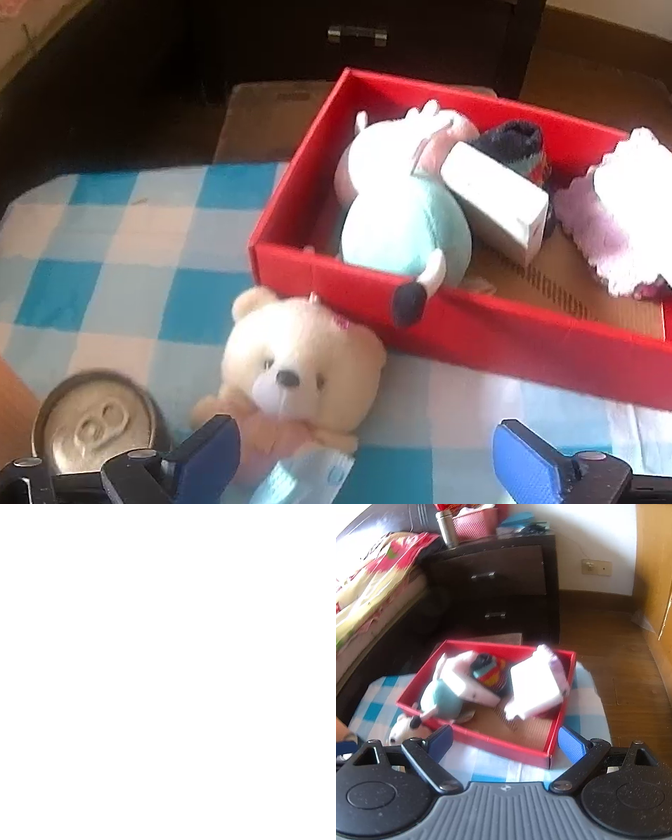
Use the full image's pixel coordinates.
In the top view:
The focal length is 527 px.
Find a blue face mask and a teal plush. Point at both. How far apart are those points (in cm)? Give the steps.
Blue face mask: at (287, 501), depth ≈ 19.3 cm
Teal plush: at (414, 227), depth ≈ 26.5 cm
Offset in the image plane ≈ 12.8 cm
Depth offset = 26.5 - 19.3 = 7.2 cm
Straight-line distance = √(offset in the image plane² + depth offset²) = √(12.8² + 7.2²) = 14.7 cm
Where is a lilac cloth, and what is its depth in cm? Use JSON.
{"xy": [596, 227], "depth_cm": 32.4}
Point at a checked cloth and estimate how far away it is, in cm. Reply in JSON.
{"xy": [91, 283], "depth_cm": 31.8}
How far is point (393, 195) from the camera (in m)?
0.275
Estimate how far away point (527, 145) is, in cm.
30.6
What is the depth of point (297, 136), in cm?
43.8
